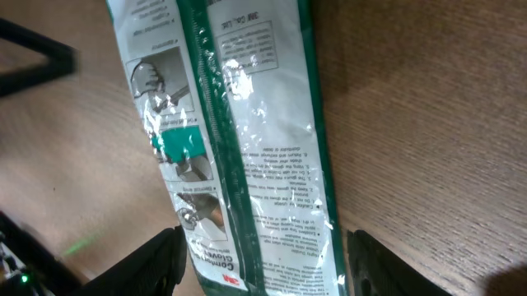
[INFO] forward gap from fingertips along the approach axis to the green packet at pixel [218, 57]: 8.0cm
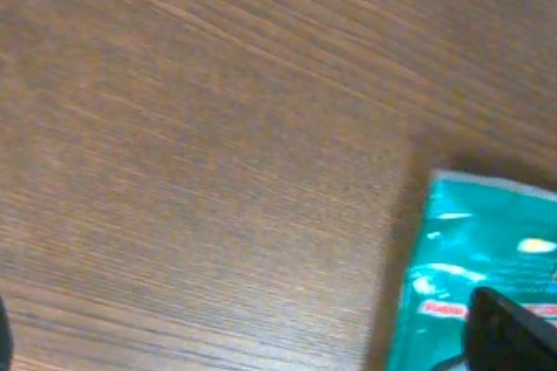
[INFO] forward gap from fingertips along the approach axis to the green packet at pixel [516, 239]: 16.2cm
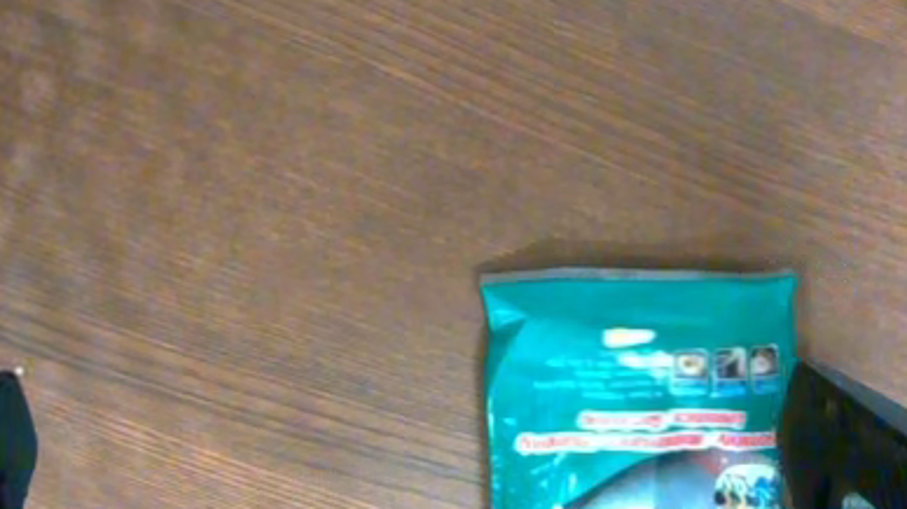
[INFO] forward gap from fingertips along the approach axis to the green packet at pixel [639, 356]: 18.4cm
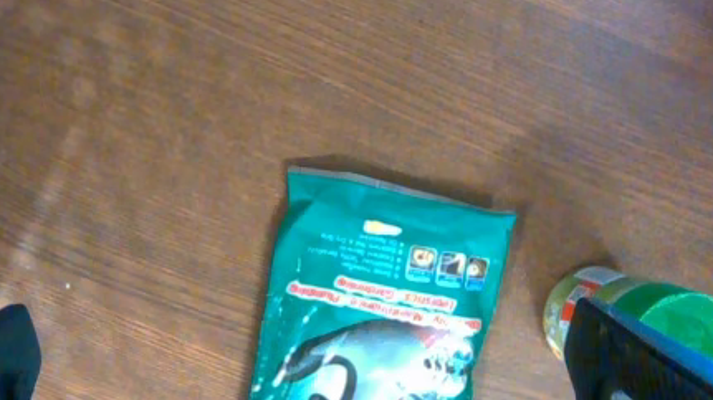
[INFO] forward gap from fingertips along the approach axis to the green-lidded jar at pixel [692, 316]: 12.3cm
